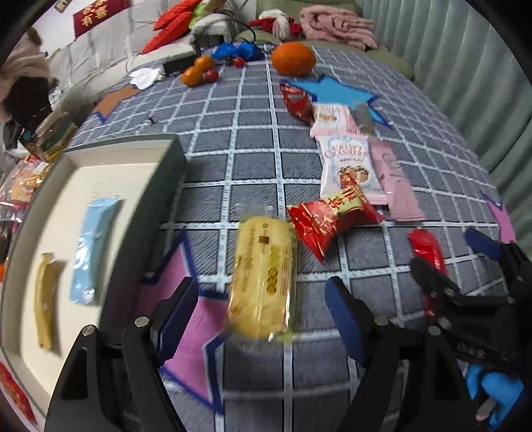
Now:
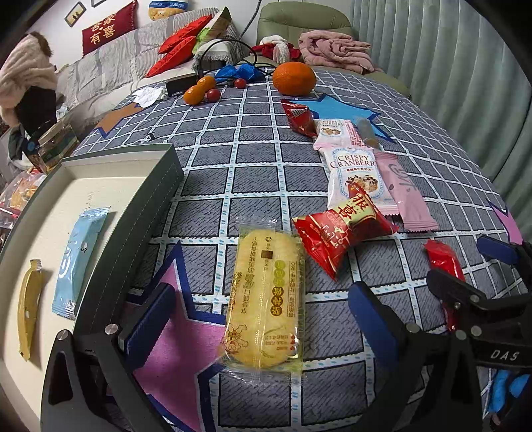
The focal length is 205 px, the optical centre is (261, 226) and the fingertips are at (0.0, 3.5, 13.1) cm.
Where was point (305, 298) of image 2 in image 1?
[297, 278]
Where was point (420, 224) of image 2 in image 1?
[407, 214]
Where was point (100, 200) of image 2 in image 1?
[107, 189]
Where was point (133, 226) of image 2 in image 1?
[144, 216]
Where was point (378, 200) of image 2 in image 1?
[368, 190]
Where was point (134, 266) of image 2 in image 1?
[145, 252]
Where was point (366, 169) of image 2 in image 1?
[358, 160]
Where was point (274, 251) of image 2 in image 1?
[270, 236]
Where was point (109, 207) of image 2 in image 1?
[118, 196]
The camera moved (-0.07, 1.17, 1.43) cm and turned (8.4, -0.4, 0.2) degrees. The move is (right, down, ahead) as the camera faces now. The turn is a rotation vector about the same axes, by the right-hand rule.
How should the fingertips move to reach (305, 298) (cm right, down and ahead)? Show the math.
In image 1: (297, 278)
Lens distortion: too large to triangulate
Depth by eye ≈ 10.9 cm
Right of the camera ≈ 2.5 cm
Down from the camera ≈ 4.0 cm
From the fingertips = (right, down, depth) - fingertips = (2.5, 4.0, 10.9) - (0.0, 3.5, 13.1) = (2.5, 0.5, -2.2) cm
Between the fingers? maybe
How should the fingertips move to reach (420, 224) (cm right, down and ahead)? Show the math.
In image 1: (407, 214)
Lens distortion: too large to triangulate
Depth by eye ≈ 12.5 cm
Right of the camera ≈ 12.5 cm
Down from the camera ≈ -0.2 cm
From the fingertips = (right, down, depth) - fingertips = (12.5, -0.2, 12.5) - (0.0, 3.5, 13.1) = (12.5, -3.7, -0.6) cm
Between the fingers? no
